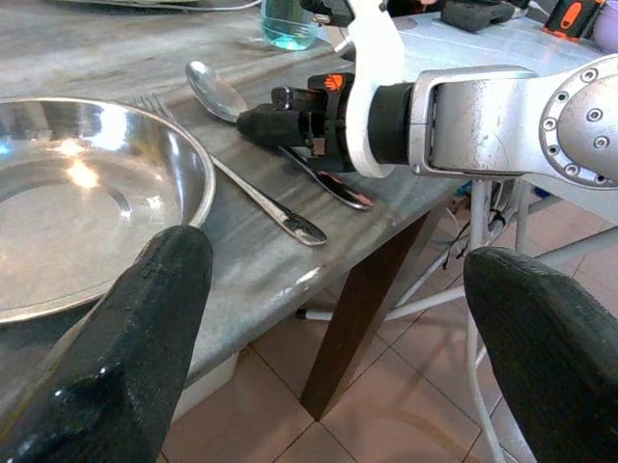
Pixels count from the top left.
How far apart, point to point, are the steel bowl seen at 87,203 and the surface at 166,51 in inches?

8.8 inches

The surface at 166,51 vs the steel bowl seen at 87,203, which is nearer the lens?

the steel bowl seen at 87,203

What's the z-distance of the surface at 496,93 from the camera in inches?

7.1 inches

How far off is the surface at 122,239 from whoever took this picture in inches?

7.9 inches

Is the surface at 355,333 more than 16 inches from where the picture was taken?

yes

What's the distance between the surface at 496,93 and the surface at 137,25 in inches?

14.9 inches

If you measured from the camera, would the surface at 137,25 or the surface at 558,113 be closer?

the surface at 558,113

